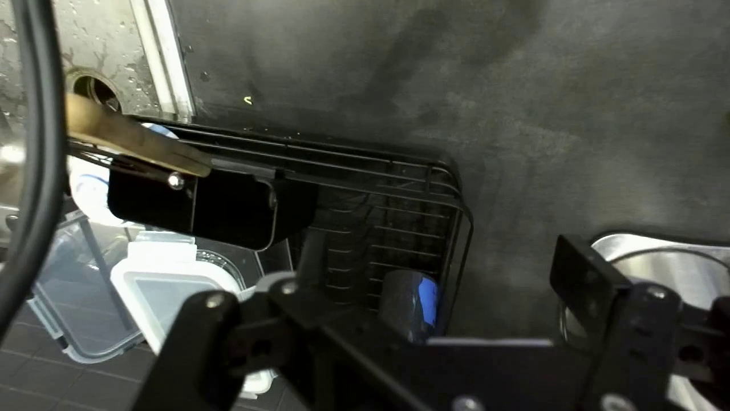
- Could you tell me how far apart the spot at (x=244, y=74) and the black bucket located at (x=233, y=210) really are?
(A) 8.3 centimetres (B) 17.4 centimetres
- (B)
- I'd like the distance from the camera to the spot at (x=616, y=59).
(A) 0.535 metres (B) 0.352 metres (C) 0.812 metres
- (B)
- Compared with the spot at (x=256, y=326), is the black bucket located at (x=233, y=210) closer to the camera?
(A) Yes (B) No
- (B)
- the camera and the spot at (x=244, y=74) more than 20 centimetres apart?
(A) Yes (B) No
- (A)
